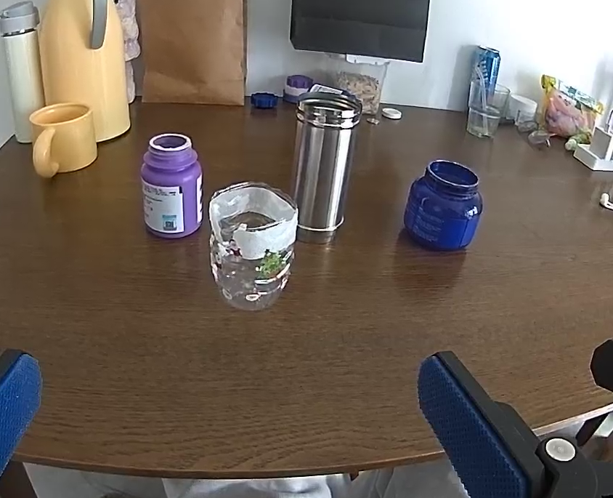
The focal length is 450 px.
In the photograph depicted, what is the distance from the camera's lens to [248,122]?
75.9cm

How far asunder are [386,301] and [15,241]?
1.268 ft

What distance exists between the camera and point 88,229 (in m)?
0.443

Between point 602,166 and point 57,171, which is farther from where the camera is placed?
point 602,166

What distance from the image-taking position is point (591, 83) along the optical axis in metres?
0.994

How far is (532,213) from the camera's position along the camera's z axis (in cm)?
60.8

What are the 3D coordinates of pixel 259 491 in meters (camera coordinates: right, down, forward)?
(-0.032, 0.208, 0.343)

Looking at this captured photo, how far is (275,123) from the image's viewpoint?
76.3 centimetres

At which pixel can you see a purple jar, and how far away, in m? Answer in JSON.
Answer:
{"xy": [171, 187], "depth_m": 0.414}

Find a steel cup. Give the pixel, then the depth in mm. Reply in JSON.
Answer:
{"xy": [324, 167], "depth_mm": 427}

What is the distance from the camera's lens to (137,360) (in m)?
0.317

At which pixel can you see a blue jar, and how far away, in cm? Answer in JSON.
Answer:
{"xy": [441, 205], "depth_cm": 46.6}

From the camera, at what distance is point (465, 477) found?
85mm

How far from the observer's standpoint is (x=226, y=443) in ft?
0.897

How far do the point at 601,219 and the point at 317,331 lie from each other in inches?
22.44

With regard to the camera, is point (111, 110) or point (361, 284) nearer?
point (361, 284)

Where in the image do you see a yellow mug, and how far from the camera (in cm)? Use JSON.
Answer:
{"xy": [61, 138], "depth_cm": 50.4}

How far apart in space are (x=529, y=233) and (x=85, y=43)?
0.672 m

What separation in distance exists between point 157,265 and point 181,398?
0.155 m

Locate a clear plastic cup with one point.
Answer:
(253, 243)

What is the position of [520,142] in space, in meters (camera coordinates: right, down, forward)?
(0.476, -0.221, 0.880)
